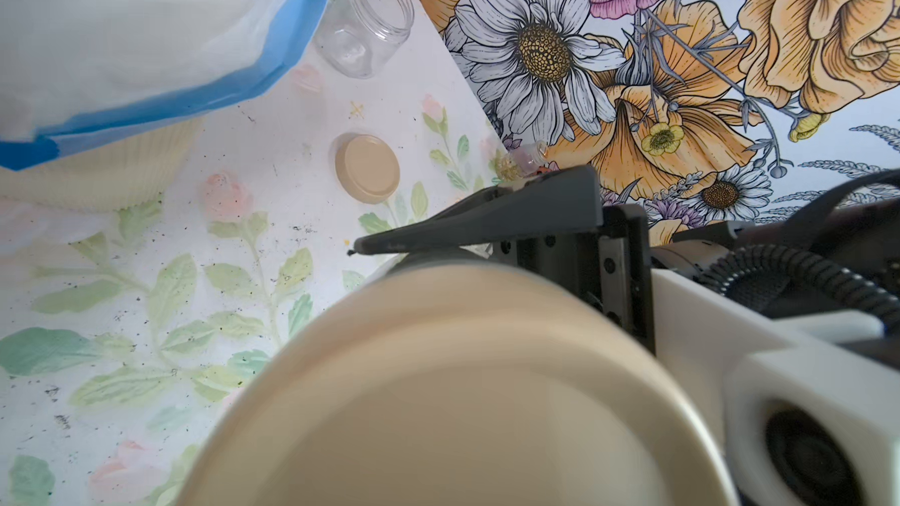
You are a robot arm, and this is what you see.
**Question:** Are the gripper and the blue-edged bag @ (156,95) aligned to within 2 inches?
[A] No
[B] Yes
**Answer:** A

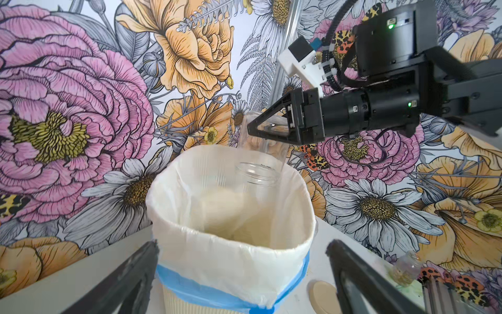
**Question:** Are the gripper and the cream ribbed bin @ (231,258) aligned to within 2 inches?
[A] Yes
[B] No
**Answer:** B

